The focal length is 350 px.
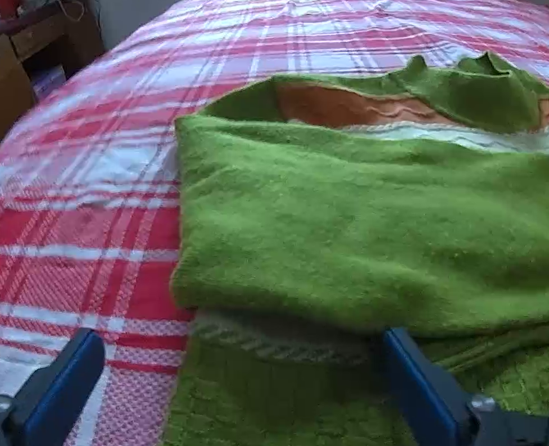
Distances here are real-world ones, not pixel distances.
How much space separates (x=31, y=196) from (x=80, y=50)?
1976 millimetres

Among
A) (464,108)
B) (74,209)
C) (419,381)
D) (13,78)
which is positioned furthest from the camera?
(13,78)

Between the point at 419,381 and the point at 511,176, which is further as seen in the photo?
the point at 511,176

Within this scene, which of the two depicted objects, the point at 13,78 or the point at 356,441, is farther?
the point at 13,78

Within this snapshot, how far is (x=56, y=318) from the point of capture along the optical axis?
0.138 metres

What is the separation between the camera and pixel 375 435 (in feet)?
0.298

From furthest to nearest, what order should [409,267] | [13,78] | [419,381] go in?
[13,78] → [409,267] → [419,381]

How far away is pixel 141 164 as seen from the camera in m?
0.223

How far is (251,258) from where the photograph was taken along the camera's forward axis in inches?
5.09

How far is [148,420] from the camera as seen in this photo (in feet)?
0.350

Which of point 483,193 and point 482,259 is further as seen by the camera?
point 483,193

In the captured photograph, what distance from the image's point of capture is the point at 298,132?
200 millimetres

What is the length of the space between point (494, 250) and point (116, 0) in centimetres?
236.8

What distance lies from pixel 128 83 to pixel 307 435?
397mm

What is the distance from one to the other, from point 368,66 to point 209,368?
31.8 cm

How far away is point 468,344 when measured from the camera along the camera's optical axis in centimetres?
10.3

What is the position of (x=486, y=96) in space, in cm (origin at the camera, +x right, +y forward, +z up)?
(17.1, 22.2, 10.0)

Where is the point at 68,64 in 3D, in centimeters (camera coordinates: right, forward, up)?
(-119.0, 160.7, 96.3)

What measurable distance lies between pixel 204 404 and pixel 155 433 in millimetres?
26

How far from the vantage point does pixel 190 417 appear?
0.320ft

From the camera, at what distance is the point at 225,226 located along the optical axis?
13.9 centimetres

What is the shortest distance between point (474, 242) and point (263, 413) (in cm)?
10.9

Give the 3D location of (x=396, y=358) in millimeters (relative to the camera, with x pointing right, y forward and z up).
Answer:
(38, 95, -41)
